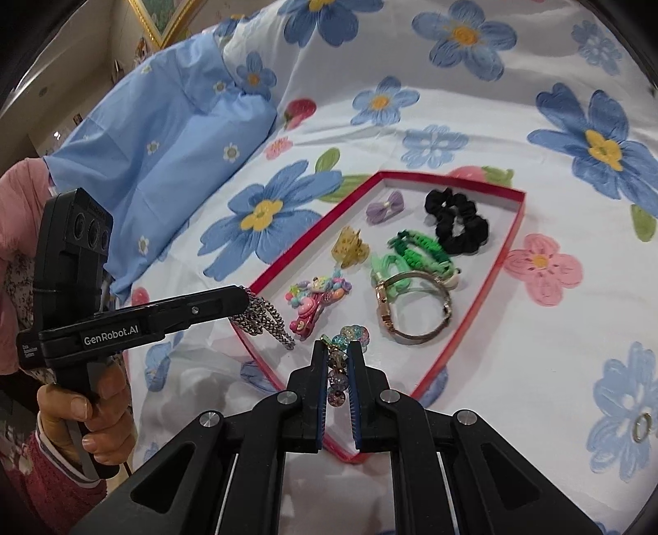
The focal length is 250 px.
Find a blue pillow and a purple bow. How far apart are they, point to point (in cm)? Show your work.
Blue pillow: at (164, 136), depth ≈ 53.7 cm
Purple bow: at (384, 211), depth ≈ 28.8 cm
Difference in the image plane ≈ 66.8 cm
Depth difference = 53.7 - 28.8 = 24.9 cm
Total distance = sqrt(difference in the image plane^2 + depth difference^2) = sqrt(66.8^2 + 24.9^2) = 71.3 cm
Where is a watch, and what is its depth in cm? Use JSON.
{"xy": [411, 309], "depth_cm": 20.4}
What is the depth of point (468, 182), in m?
0.242
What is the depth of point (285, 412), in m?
0.072
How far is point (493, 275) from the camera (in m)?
0.170
